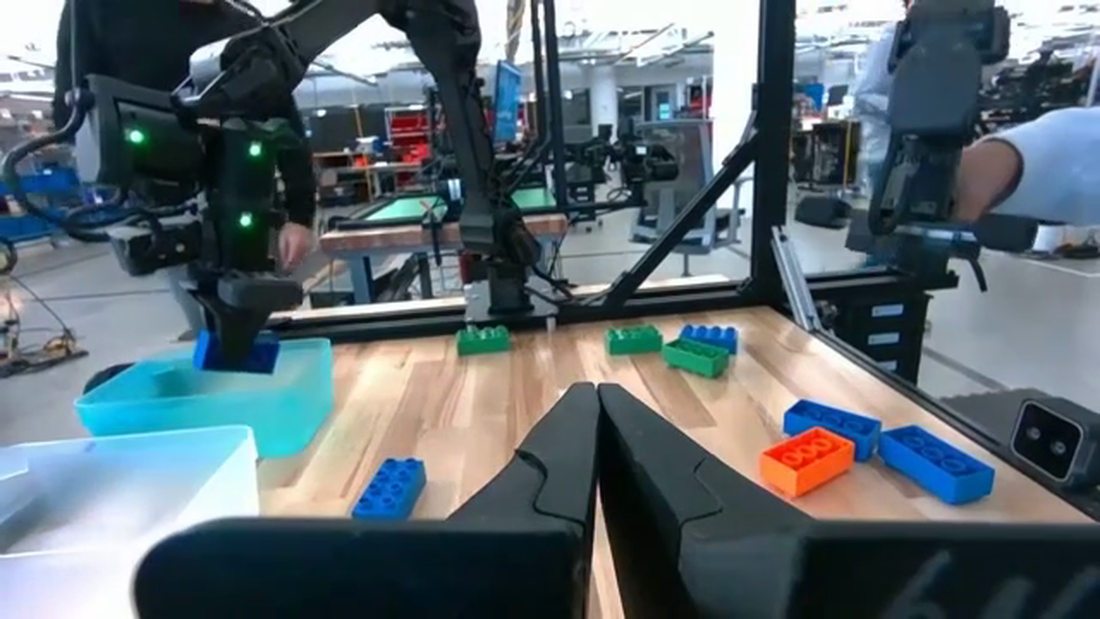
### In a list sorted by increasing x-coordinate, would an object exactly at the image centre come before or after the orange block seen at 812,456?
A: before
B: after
A

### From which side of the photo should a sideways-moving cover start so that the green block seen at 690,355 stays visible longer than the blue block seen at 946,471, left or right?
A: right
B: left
A

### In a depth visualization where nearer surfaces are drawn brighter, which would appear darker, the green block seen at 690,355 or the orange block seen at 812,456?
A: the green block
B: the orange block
A

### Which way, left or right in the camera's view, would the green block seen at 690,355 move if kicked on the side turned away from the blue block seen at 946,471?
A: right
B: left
A

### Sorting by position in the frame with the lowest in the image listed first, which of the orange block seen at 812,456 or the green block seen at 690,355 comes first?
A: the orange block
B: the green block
A

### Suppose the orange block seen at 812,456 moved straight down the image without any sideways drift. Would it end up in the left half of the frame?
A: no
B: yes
A

